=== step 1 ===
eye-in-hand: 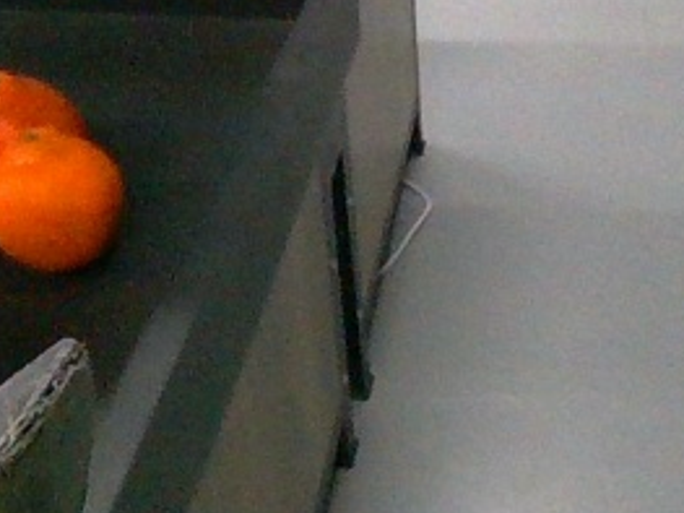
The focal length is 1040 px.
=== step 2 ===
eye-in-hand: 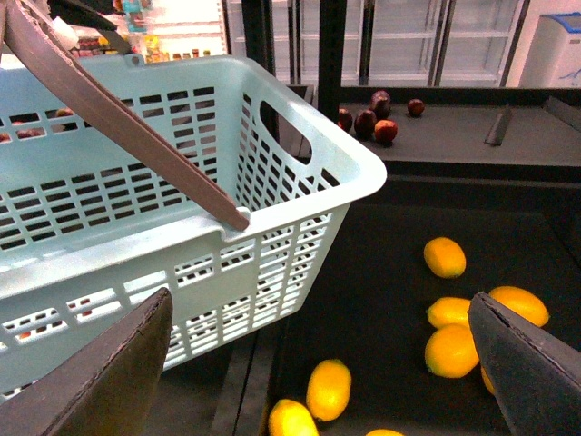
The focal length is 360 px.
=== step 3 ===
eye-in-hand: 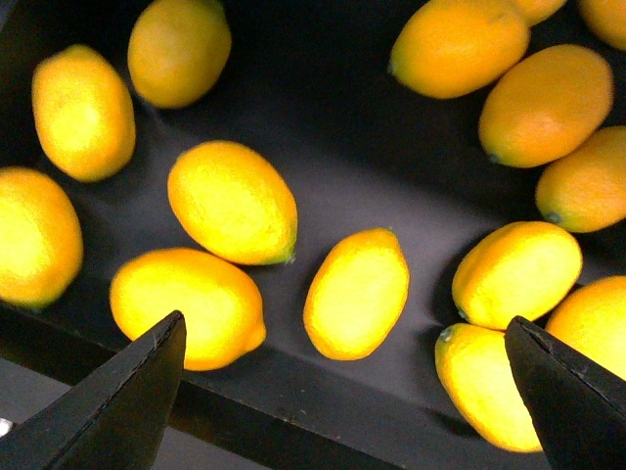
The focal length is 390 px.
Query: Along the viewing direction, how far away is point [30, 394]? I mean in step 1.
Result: 9 cm.
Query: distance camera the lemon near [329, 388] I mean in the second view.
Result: 45 cm.
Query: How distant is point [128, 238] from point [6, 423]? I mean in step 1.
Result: 71 cm.
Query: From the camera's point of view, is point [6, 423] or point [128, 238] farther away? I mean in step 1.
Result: Point [128, 238].
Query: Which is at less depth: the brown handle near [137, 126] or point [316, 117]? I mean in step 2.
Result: The brown handle near [137, 126].
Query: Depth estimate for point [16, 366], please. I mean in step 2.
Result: 21 cm.
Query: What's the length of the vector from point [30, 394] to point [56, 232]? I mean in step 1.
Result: 67 cm.
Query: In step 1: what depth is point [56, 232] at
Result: 74 cm.
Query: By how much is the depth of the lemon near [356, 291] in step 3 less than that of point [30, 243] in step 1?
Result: 53 cm.
